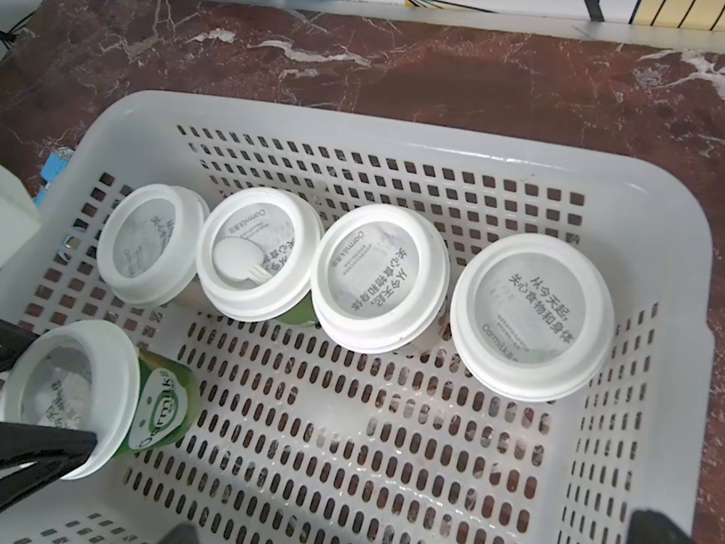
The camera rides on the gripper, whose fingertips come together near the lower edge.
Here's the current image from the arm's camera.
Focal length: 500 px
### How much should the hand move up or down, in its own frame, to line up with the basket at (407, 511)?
Down: 157 mm.

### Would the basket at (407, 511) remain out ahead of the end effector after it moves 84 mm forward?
Yes.

